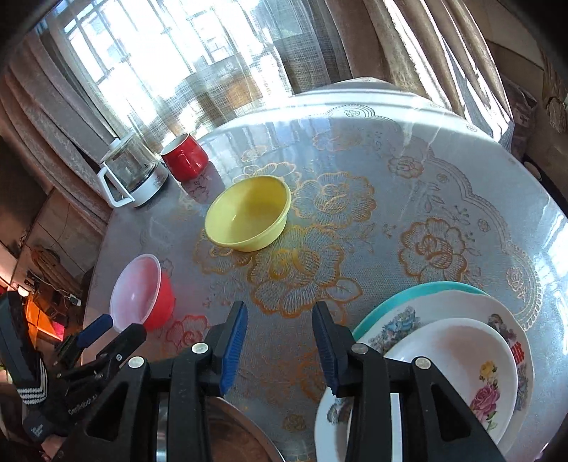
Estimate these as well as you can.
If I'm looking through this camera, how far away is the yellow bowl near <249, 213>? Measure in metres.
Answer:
Its depth is about 0.305 metres.
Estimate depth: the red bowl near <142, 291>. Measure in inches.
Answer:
That's 10.9 inches.
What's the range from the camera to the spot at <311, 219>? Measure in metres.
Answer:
The camera is 0.271 metres from the spot at <311, 219>.
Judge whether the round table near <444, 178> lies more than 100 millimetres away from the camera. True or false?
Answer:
True
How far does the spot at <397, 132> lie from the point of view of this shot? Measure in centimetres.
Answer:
Close to 31.6 centimetres.
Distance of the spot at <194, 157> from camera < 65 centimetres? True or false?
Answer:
True
